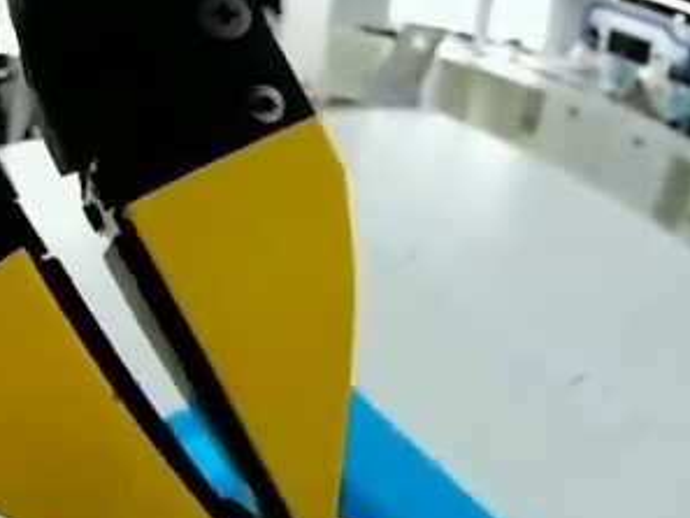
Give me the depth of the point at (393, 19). 141.1 inches
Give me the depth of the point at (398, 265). 18.1 inches
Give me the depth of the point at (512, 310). 17.0 inches
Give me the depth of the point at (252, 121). 1.9 inches
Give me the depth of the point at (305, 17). 125.7 inches
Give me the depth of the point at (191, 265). 1.9 inches
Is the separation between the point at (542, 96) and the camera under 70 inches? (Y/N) N
